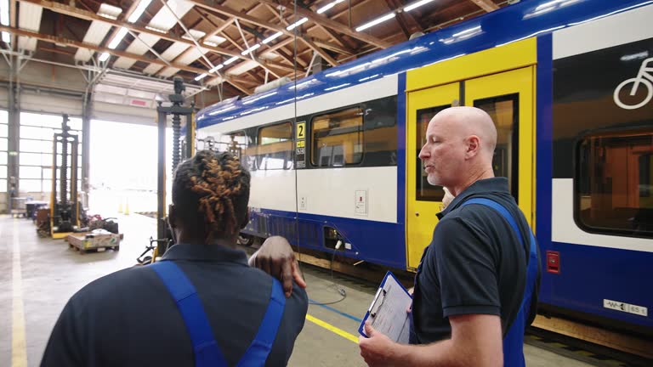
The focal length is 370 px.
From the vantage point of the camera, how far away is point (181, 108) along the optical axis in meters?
5.61

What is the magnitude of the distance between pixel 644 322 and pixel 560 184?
113 cm

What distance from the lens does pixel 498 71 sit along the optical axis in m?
3.53

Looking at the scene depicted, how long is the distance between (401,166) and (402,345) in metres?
3.25

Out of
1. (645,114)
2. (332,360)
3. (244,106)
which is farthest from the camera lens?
(244,106)

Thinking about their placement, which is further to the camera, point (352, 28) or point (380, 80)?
point (352, 28)

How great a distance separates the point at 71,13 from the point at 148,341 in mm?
11395

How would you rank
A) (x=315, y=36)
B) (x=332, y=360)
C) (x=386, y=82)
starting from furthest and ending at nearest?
(x=315, y=36) > (x=386, y=82) > (x=332, y=360)

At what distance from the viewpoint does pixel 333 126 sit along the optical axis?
211 inches

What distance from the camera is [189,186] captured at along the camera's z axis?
108cm

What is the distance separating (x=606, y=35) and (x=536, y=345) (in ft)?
9.04

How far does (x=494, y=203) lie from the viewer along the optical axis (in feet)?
4.03

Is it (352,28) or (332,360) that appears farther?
(352,28)

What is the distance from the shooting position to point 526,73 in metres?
3.35

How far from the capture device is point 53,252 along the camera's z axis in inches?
317

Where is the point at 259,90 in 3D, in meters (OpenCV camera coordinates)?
(-1.27, -1.78, 7.10)

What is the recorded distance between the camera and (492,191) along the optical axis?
1.29 m

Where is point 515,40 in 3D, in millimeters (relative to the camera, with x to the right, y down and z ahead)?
(1765, -1337, 3471)

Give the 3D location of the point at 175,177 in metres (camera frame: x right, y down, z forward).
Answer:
(-0.45, -0.02, 1.12)

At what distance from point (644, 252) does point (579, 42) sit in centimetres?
172

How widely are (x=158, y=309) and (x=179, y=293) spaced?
6 centimetres

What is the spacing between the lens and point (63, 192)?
10539 millimetres

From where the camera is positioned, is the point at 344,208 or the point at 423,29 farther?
the point at 423,29
